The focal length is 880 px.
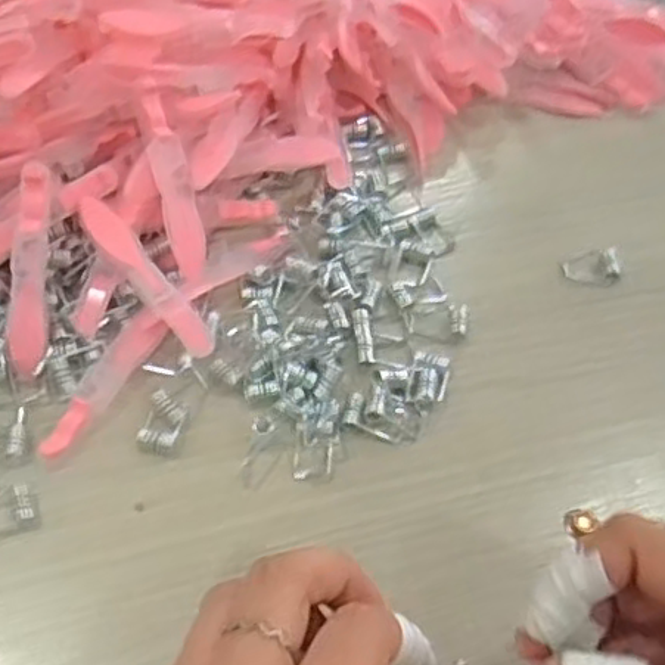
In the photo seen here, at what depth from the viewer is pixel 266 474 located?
0.311m

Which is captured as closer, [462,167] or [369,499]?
[369,499]

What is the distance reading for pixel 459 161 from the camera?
0.416m

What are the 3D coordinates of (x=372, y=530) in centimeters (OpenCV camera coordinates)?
(1.4, 6.9, 30.5)

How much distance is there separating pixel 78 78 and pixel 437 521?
0.715 feet

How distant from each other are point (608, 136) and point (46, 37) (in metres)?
0.259

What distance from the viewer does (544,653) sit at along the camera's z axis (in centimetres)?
24.4

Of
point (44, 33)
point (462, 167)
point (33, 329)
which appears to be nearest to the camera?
point (33, 329)

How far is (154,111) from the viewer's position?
34.3cm

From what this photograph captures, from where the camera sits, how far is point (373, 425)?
1.060 feet

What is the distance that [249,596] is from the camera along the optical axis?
230 millimetres

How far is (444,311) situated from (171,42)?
0.155 metres

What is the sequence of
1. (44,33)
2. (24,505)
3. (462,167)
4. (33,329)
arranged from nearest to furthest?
(24,505) < (33,329) < (44,33) < (462,167)

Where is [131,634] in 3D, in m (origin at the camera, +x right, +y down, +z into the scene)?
(-0.064, 0.096, 0.274)

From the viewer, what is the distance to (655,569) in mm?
237

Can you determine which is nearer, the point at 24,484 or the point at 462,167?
the point at 24,484

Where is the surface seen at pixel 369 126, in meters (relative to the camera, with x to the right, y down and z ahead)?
(0.017, -0.096, 0.416)

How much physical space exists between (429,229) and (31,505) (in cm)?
19.8

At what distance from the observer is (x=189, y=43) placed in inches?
14.27

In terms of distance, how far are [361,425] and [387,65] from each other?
0.621 feet

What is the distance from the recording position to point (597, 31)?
44.2 centimetres
